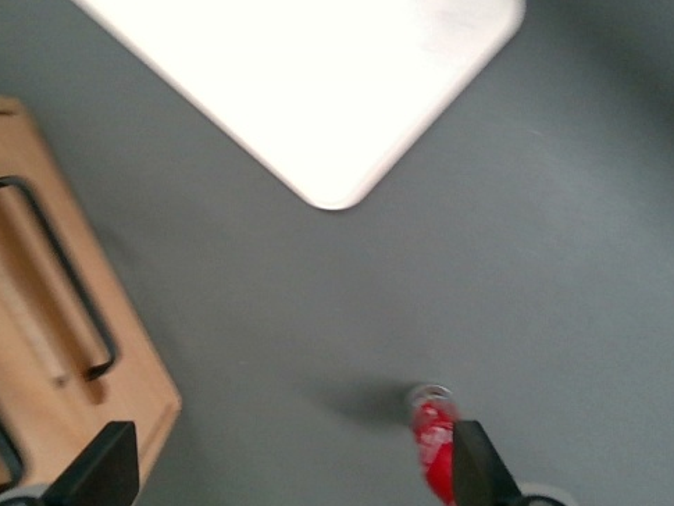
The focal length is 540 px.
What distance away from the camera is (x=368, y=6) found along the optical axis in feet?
1.59

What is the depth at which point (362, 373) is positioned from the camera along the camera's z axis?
22.51 inches

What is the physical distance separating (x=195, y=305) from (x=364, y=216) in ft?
0.64

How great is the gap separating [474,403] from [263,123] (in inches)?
14.53

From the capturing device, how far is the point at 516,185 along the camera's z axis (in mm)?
529

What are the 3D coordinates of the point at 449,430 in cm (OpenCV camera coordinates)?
(10.3, 16.4, 49.8)

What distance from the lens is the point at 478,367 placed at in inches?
22.62

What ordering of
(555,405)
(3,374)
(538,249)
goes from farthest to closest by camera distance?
1. (555,405)
2. (538,249)
3. (3,374)

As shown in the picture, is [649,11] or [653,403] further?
[653,403]

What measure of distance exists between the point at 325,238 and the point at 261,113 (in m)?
0.14

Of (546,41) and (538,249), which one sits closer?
(546,41)

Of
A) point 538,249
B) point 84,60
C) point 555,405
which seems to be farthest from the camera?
point 555,405

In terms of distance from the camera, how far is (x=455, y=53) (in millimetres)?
496

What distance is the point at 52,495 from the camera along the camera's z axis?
0.353 feet

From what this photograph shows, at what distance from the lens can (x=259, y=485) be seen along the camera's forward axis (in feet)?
1.97

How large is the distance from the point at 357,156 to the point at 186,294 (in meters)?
0.22

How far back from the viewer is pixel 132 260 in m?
0.53

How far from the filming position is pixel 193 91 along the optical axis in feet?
1.62

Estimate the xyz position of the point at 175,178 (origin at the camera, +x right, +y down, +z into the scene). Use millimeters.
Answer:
(-157, -72, 515)

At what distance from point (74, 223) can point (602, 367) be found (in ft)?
1.83

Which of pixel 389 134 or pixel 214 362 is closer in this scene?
pixel 389 134

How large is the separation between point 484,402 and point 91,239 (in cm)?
44.1

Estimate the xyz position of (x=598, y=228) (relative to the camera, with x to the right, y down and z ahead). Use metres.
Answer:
(0.261, -0.024, 0.542)
